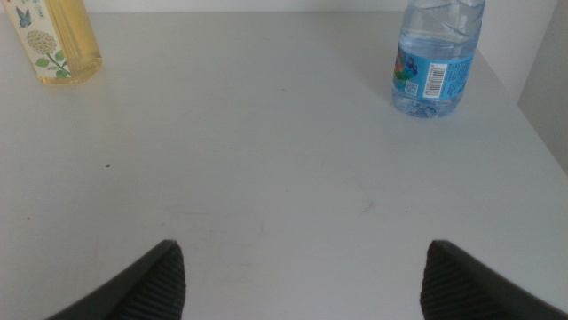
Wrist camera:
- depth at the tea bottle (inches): 16.0
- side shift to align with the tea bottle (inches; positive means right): -9.4
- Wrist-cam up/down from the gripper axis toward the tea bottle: up
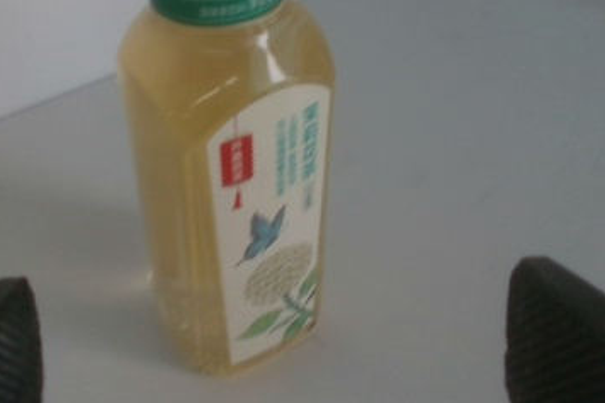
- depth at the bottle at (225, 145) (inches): 9.3
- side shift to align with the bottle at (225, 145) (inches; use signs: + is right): -0.5
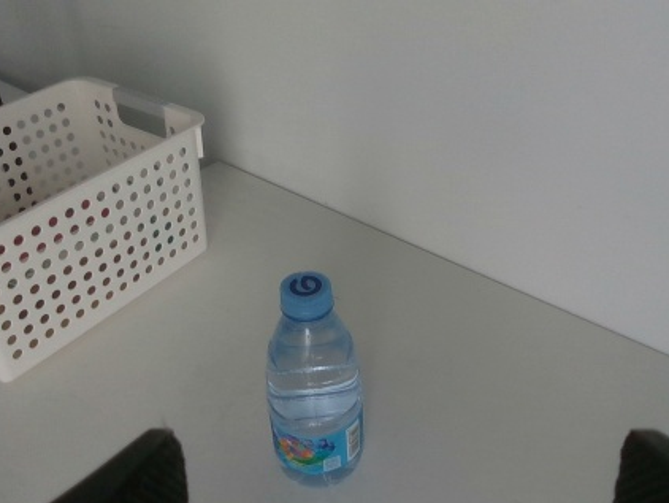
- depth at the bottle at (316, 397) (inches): 17.7
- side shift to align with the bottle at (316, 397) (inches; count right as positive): -1.6
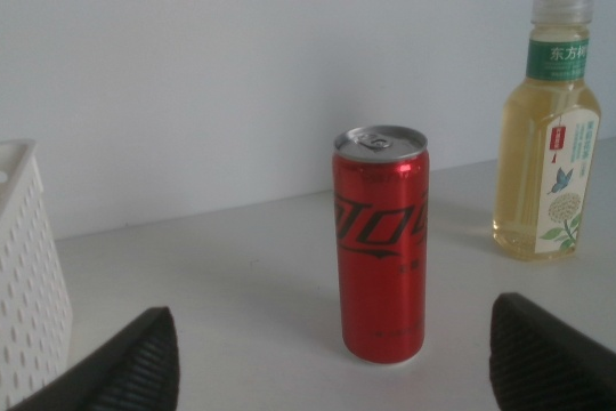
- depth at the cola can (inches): 11.6
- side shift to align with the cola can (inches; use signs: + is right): 1.2
